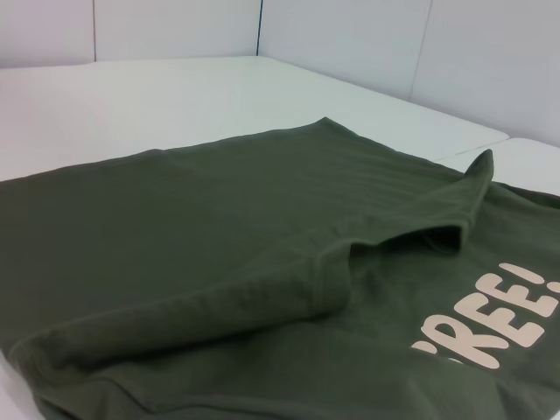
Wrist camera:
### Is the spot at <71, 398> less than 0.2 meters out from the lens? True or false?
False.

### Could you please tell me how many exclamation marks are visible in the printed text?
There are two exclamation marks visible.

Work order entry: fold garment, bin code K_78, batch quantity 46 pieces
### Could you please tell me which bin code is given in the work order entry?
The bin code given is K_78.

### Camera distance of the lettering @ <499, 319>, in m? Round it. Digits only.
0.36

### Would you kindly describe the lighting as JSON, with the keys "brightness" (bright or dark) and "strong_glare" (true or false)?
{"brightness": "bright", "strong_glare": false}

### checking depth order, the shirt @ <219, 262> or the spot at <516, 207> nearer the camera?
shirt @ <219, 262>

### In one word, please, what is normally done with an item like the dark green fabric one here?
Wearing

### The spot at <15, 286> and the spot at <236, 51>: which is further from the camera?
spot at <236, 51>

